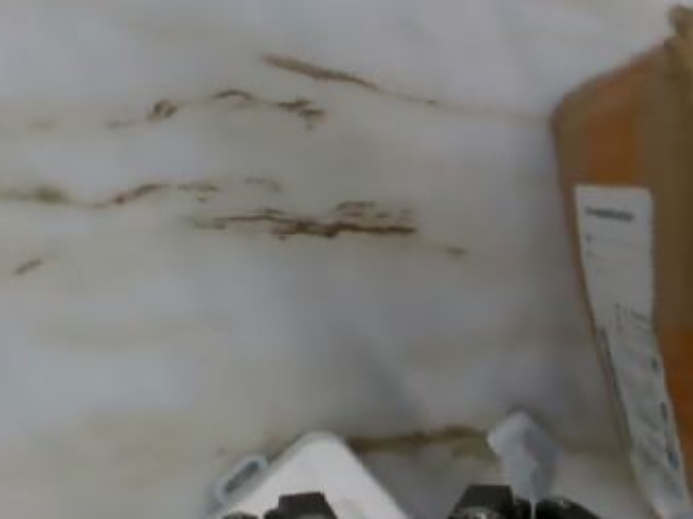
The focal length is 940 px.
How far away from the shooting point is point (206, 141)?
1.250ft

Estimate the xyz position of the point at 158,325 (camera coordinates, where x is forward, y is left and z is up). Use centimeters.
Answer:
(37.8, 7.4, -2.6)

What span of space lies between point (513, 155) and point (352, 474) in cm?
14.6

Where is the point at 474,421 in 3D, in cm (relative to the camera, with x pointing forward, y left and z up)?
(38.7, -5.3, -6.7)

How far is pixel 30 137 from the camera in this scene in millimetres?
375

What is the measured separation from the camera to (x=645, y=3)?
1.308 feet

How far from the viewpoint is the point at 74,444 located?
0.374 metres

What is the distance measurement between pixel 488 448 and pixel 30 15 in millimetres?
250

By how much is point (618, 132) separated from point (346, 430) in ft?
0.524

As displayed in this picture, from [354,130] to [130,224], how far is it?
0.097m

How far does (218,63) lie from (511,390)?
0.179m

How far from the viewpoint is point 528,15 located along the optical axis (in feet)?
1.293

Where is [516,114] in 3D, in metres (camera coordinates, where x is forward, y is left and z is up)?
(0.392, -0.071, 0.061)

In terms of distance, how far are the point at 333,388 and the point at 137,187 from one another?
11.2 centimetres

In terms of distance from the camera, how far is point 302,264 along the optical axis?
1.256ft

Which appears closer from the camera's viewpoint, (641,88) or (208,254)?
(641,88)

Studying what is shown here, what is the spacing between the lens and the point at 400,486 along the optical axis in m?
0.384

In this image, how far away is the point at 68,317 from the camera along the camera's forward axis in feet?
1.229

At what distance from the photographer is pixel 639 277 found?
0.988 ft

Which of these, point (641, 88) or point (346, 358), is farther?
point (346, 358)

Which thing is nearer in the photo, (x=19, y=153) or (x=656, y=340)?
(x=656, y=340)
